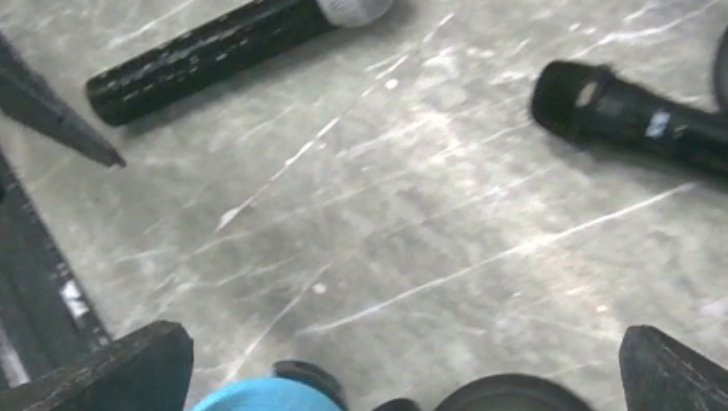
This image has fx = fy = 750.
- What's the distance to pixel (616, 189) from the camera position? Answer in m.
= 0.420
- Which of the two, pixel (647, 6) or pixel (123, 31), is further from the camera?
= pixel (123, 31)
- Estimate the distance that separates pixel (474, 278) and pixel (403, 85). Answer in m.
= 0.142
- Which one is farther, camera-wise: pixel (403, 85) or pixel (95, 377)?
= pixel (403, 85)
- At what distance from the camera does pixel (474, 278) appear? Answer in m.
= 0.435
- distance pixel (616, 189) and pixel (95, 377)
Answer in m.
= 0.360
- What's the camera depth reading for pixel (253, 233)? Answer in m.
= 0.503
